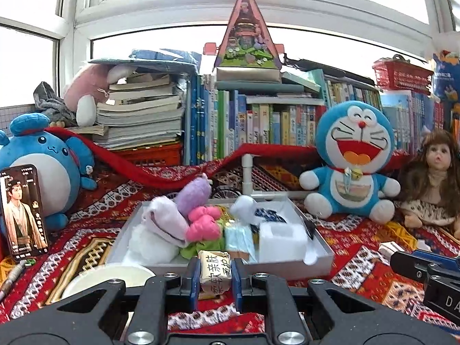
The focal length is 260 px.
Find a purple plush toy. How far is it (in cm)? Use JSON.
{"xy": [195, 194], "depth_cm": 36.5}
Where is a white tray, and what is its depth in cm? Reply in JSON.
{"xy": [319, 257], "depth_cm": 30.4}
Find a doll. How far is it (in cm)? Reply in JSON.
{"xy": [434, 197], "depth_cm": 42.2}
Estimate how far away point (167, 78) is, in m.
0.527
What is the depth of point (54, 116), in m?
0.515
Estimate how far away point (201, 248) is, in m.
0.331
